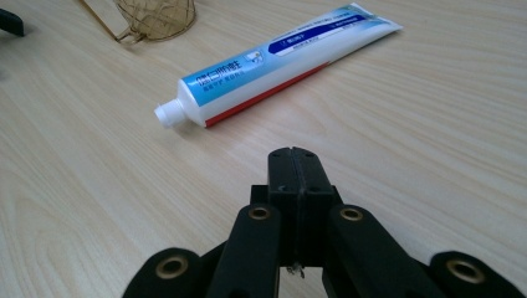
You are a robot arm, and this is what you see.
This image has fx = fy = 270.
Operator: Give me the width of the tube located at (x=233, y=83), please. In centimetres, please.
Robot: To fit around the tube located at (x=233, y=83), the fingers should spread 3.4cm.
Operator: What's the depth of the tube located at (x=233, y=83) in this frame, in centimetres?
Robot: The tube located at (x=233, y=83) sits 18.5cm from the camera.
